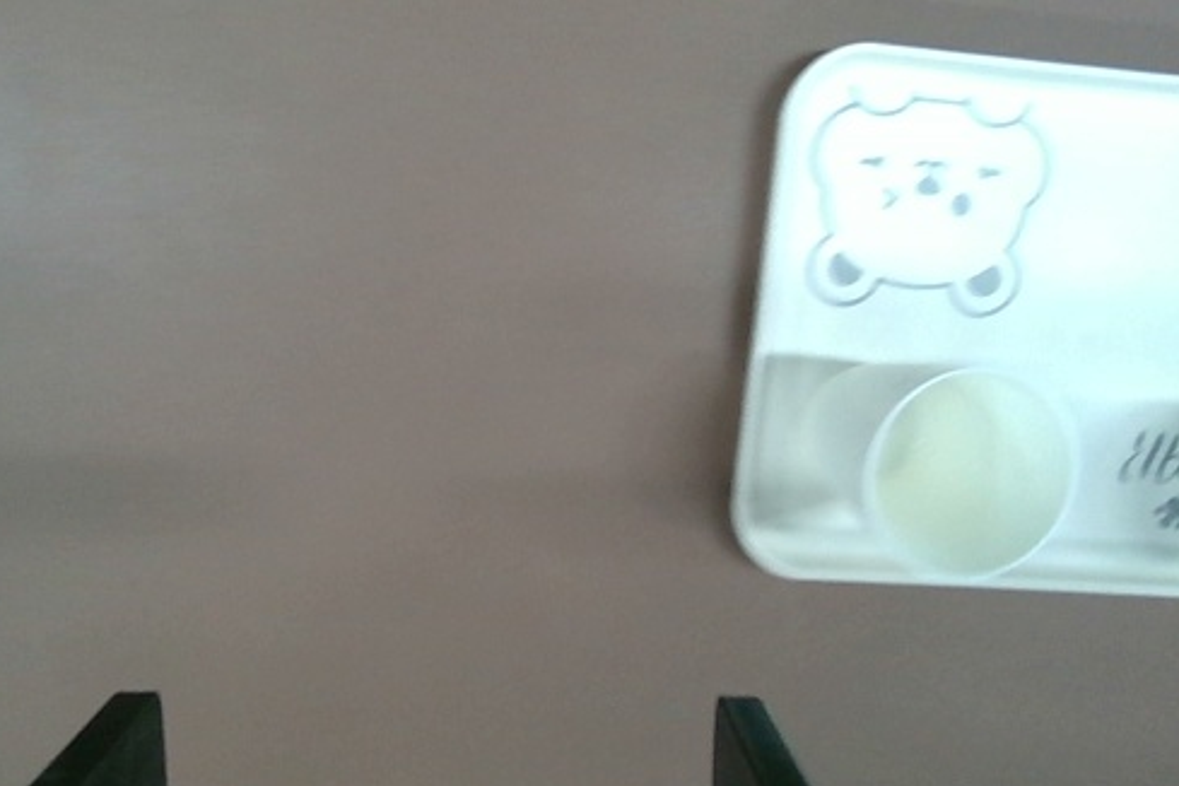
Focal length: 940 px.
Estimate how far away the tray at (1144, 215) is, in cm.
38.1
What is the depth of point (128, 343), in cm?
37.7
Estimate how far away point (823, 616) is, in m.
0.417
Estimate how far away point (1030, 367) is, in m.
0.403
